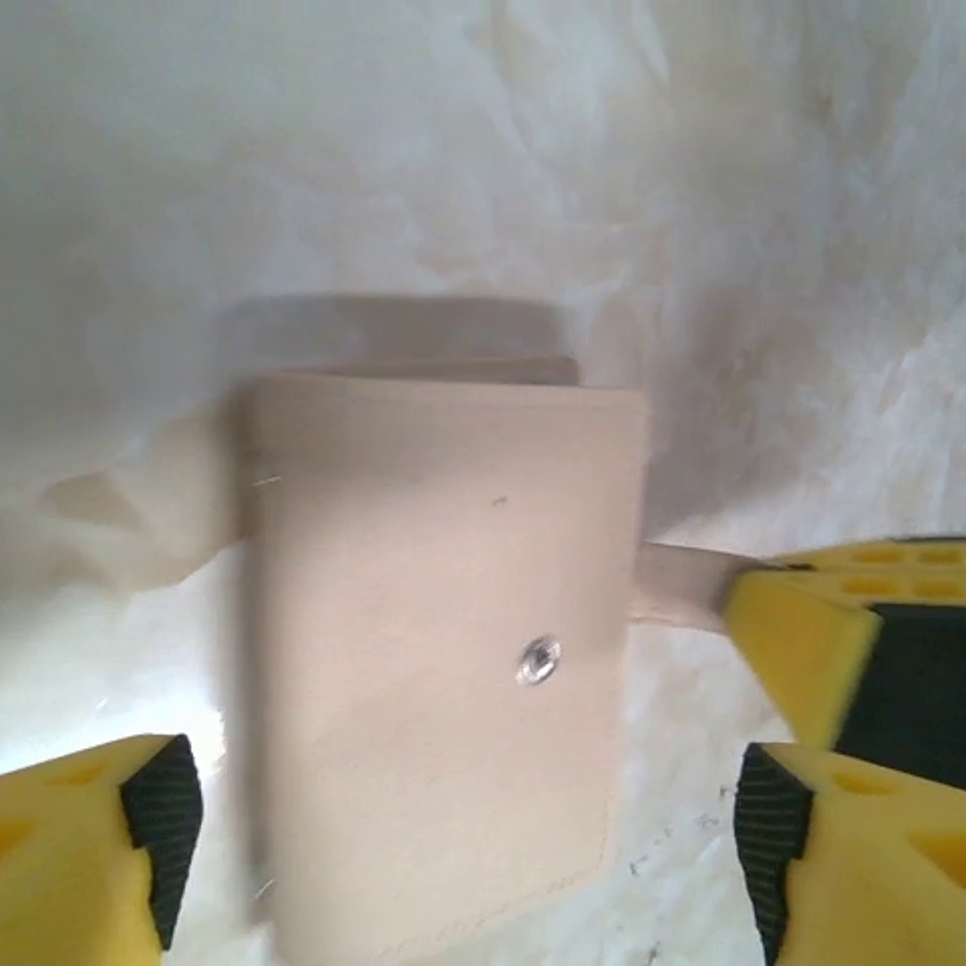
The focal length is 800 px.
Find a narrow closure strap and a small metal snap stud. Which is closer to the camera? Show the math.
Narrow closure strap: pixel (677, 580), depth ≈ 18.7 cm
Small metal snap stud: pixel (536, 657), depth ≈ 15.2 cm
Compare the depths: 15.2 < 18.7
Closer to the camera: small metal snap stud
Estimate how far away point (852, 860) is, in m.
0.068
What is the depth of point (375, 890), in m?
0.140
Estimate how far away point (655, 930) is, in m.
0.241
